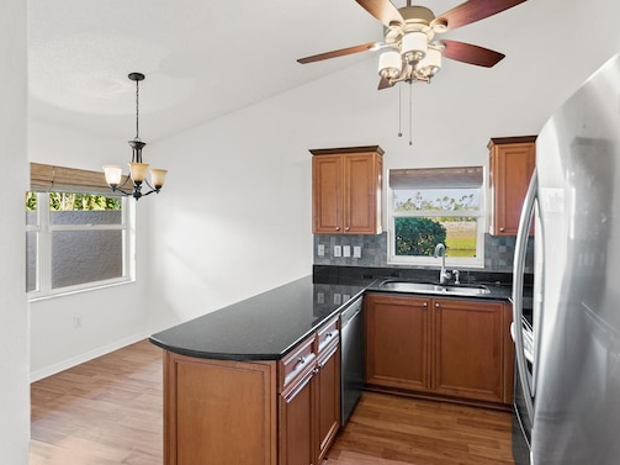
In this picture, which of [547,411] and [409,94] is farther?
[409,94]

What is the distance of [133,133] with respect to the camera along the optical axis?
14.6 ft

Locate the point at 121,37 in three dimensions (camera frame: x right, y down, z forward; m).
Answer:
(-1.32, -1.37, 2.69)

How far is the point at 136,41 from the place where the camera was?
2.75m

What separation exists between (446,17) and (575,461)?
186cm

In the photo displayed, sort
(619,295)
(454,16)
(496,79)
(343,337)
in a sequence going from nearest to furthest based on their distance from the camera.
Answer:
1. (619,295)
2. (454,16)
3. (343,337)
4. (496,79)

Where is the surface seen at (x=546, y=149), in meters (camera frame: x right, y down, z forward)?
(0.56, -0.19, 0.82)

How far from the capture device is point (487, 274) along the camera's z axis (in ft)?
11.2

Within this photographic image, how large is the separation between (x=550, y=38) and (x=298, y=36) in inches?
89.6

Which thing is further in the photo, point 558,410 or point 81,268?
point 81,268

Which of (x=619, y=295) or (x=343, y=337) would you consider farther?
(x=343, y=337)

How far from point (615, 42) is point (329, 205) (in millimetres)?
2496

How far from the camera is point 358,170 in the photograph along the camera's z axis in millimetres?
3486

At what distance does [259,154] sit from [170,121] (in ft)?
3.51

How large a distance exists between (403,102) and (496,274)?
1904 millimetres

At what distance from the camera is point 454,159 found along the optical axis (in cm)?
352

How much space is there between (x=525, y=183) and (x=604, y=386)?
283cm

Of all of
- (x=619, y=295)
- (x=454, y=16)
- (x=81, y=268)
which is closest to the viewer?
(x=619, y=295)

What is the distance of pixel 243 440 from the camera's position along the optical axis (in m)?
1.74

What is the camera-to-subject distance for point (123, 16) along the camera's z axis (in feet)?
8.17

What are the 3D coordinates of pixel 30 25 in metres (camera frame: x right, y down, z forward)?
(-1.74, -1.30, 2.43)

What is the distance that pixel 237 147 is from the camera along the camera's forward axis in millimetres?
4432

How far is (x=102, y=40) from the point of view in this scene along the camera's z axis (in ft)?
8.80
